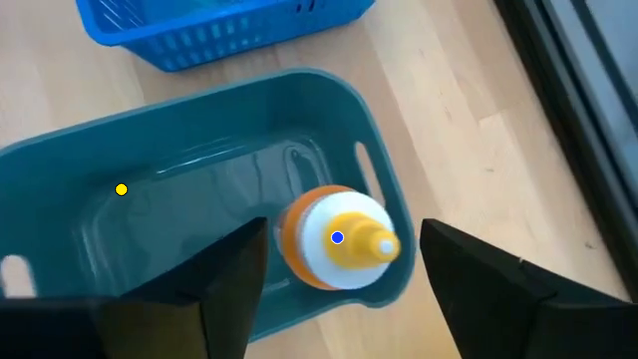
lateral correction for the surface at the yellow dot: Left
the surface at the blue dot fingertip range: 2.9 centimeters
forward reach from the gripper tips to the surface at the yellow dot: 5.9 centimeters
